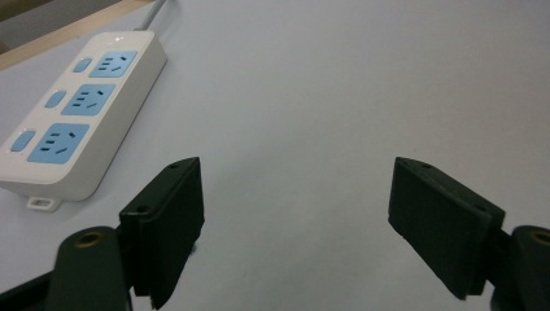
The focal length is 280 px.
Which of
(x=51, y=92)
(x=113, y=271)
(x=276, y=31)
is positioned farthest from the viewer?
(x=276, y=31)

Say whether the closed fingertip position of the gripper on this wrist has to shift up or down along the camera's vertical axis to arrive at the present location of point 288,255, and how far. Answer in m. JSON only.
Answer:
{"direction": "down", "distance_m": 0.049}

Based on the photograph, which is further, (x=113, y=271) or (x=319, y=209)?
(x=319, y=209)

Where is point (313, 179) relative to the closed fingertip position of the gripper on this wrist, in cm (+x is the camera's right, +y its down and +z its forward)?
(1.5, 0.8, 7.2)

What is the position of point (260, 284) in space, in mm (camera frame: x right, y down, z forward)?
(-8, 70, 153)

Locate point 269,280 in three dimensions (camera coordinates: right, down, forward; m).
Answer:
(-0.003, 0.068, 0.153)

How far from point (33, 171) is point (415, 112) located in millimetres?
267

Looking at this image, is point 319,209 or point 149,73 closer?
point 319,209

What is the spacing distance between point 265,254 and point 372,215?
67 millimetres

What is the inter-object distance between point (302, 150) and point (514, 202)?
128mm

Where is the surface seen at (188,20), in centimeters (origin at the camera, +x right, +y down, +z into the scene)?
(-9.9, -15.6, 32.2)

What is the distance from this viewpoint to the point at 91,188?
197 millimetres

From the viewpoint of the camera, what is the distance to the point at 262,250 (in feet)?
0.534

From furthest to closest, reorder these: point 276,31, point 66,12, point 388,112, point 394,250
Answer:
1. point 66,12
2. point 276,31
3. point 388,112
4. point 394,250

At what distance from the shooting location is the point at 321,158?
193mm

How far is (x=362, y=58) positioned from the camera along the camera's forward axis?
0.246 meters

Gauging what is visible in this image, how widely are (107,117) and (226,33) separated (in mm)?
152

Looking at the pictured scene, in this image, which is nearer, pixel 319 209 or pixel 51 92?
pixel 319 209

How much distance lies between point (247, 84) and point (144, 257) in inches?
7.79

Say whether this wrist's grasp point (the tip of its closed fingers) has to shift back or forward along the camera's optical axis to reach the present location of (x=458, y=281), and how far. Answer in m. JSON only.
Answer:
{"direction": "back", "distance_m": 0.042}

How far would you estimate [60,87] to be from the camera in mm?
233

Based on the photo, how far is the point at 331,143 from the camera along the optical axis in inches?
7.85

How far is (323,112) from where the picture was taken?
21.7cm

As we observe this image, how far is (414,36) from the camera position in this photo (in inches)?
10.04

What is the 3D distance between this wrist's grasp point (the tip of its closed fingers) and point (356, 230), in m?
0.071

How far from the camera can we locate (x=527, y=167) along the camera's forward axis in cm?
17.2

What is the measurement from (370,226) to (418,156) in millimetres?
61
